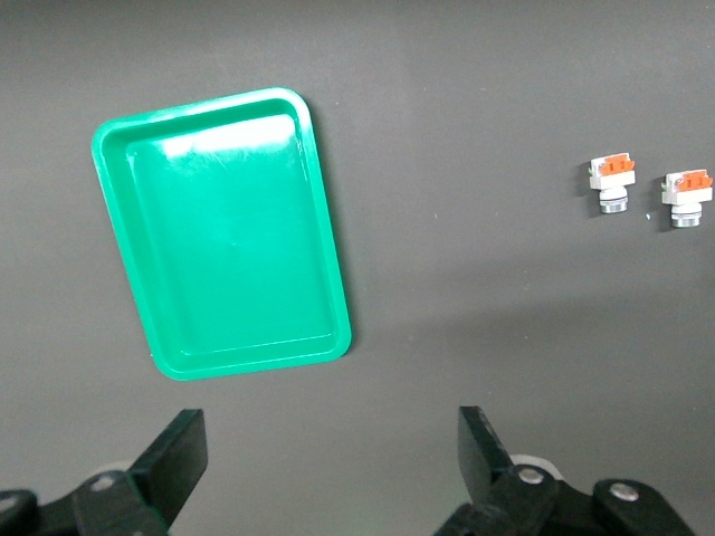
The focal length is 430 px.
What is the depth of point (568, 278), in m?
0.535
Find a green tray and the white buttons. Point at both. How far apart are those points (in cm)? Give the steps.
Green tray: at (223, 236), depth ≈ 54.7 cm
White buttons: at (612, 182), depth ≈ 47.9 cm
Offset in the image plane ≈ 45.7 cm
Depth offset = 54.7 - 47.9 = 6.8 cm
Straight-line distance = sqrt(offset in the image plane^2 + depth offset^2) = sqrt(45.7^2 + 6.8^2) = 46.2 cm
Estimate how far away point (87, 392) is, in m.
0.614
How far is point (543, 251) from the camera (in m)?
0.529
